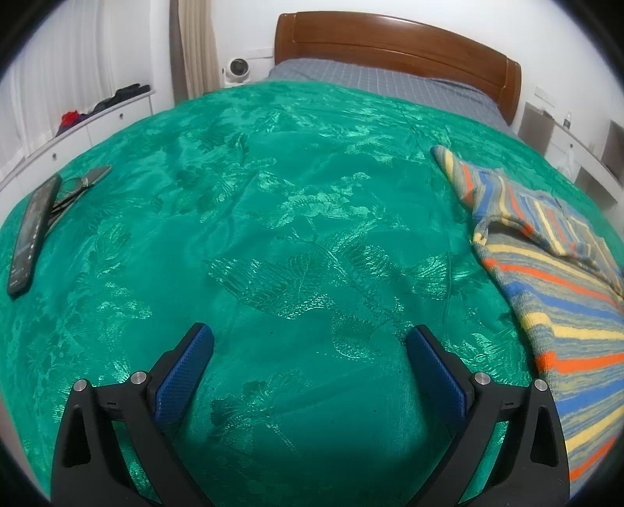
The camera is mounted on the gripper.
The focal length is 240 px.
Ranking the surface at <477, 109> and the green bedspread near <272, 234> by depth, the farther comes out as the surface at <477, 109>.
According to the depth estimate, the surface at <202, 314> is 0.103 m from the camera.
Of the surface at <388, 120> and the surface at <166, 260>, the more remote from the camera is the surface at <388, 120>.
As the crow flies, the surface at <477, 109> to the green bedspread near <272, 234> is 1.513 m.
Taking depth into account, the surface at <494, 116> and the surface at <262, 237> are 1.560 m apart.
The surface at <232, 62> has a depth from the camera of 1.336 m.
